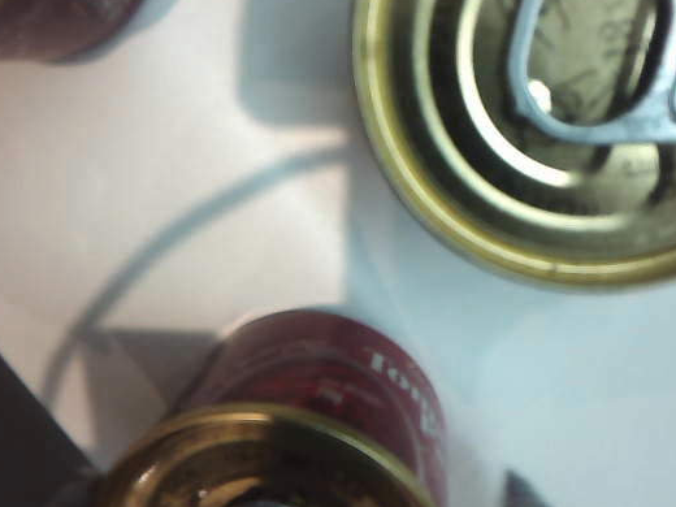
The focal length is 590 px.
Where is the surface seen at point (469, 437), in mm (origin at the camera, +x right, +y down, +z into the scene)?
(27, 37, 119)

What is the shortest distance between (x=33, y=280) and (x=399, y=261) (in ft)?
0.242

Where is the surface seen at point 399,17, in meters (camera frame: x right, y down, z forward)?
(0.007, -0.025, 0.062)

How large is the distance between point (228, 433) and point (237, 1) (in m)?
0.069

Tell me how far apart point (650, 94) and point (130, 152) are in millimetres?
87

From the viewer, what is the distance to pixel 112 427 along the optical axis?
0.131 metres

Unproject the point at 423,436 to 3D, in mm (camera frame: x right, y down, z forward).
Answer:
(14, 29, 94)

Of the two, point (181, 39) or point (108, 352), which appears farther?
point (108, 352)

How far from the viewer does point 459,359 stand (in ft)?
0.376

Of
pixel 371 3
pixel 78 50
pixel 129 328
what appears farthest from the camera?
pixel 129 328

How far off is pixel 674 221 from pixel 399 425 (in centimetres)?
4.8

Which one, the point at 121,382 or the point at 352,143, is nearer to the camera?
the point at 352,143

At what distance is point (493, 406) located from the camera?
0.382 feet

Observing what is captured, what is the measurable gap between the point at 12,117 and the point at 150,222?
0.031m

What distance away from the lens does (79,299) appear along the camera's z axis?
0.122 metres

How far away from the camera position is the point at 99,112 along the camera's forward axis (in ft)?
0.361

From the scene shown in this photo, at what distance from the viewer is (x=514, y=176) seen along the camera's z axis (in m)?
0.068

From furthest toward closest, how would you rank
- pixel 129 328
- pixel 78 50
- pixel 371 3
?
pixel 129 328 > pixel 78 50 > pixel 371 3

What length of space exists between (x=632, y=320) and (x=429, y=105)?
6.7 cm

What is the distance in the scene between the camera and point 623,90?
0.063 meters

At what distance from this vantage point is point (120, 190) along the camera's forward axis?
114 mm

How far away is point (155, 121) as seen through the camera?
0.109m

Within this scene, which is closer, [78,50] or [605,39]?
[605,39]
